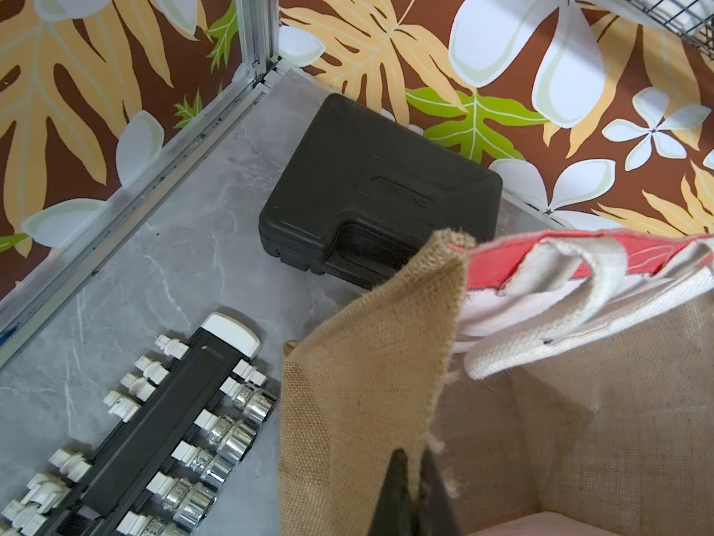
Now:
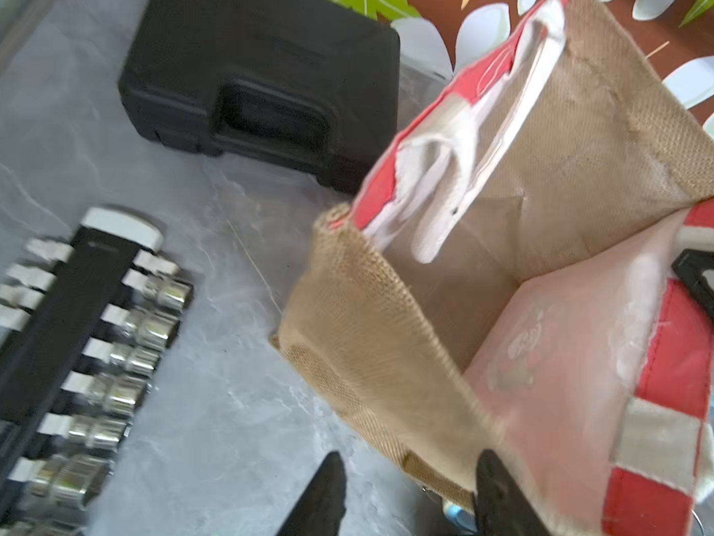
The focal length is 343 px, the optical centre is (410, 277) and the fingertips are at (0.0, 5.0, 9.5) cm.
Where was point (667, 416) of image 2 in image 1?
out of view
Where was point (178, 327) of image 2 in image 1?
[254, 441]
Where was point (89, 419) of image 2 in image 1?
[159, 525]
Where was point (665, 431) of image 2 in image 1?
out of view
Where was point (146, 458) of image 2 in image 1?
out of view
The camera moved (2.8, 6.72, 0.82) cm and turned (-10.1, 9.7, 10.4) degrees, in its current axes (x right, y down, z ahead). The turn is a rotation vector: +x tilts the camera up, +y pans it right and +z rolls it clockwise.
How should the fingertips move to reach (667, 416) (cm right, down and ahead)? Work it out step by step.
Match in image 1: out of view, so can't triangulate
Estimated depth ≈ 17.1 cm
Right of the camera ≈ 12.9 cm
Down from the camera ≈ 6.5 cm
From the fingertips = (right, down, depth) − fingertips = (12.9, 6.5, 17.1) − (0.0, 5.0, 9.5) = (12.9, 1.5, 7.6) cm
Between the fingers? no
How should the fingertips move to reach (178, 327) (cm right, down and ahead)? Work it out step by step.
Match in image 1: (254, 441)
Lens distortion: small, but non-square pixels can throw off triangulation
Estimated depth ≈ 28.1 cm
Right of the camera ≈ -19.0 cm
Down from the camera ≈ 3.9 cm
From the fingertips = (right, down, depth) − fingertips = (-19.0, 3.9, 28.1) − (0.0, 5.0, 9.5) = (-19.0, -1.1, 18.6) cm
Between the fingers? no
